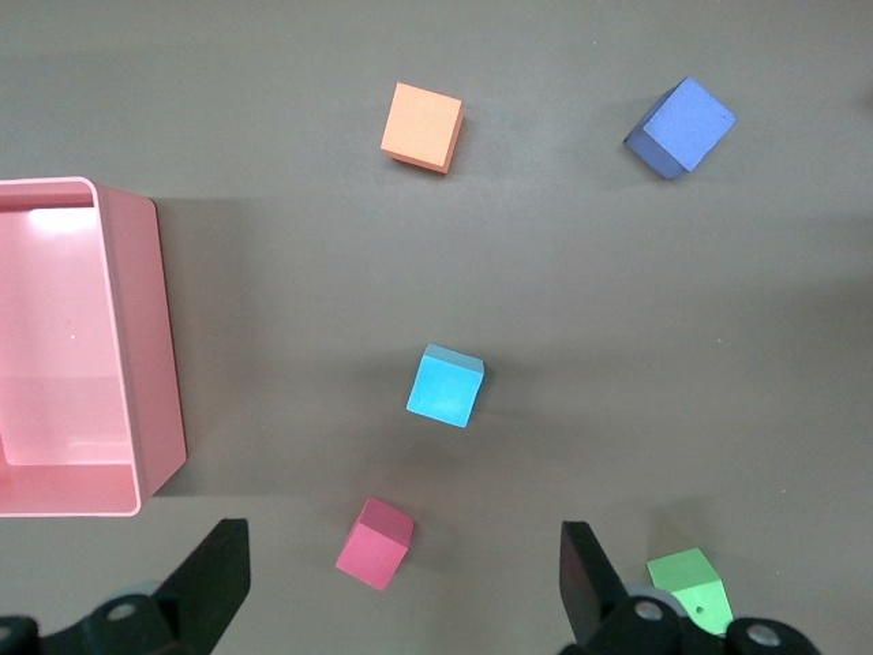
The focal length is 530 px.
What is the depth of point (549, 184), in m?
0.54
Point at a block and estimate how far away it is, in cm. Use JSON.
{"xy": [686, 122], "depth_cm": 46.0}
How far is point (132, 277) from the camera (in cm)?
51.2
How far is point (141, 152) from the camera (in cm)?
55.4
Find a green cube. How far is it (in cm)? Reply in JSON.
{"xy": [684, 573], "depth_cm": 55.9}
